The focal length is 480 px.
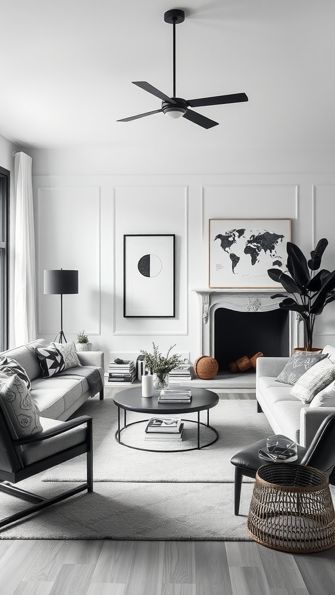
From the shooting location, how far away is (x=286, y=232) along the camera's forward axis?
251 inches

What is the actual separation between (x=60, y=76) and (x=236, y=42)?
59.8 inches

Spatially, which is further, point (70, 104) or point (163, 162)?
point (163, 162)

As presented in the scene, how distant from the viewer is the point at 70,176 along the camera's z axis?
6.48 m

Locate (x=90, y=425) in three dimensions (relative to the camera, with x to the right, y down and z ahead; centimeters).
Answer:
(-48, 80, 303)

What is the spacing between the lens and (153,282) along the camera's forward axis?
6.48 metres

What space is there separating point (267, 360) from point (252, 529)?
2.49 meters

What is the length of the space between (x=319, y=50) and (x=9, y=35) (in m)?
2.25

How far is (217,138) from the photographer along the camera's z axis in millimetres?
6008

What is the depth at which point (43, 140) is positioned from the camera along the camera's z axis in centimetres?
607

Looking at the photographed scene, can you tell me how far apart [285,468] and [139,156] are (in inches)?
189

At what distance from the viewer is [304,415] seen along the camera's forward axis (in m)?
3.06

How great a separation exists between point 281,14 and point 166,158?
3.35 m

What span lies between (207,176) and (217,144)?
0.43m

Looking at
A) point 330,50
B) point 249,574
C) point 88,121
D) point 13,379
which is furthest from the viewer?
point 88,121

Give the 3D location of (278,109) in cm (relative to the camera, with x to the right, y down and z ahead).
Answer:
(113, -191, 492)

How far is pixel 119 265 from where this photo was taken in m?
6.50

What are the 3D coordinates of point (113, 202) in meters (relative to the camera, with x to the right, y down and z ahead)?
(-0.72, -1.27, 6.46)

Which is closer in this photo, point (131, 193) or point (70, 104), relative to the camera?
point (70, 104)

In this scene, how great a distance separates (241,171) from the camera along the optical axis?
6375mm

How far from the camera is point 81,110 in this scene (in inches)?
195

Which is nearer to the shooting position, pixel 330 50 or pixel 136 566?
pixel 136 566

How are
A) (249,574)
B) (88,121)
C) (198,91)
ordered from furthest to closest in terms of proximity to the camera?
(88,121) > (198,91) > (249,574)
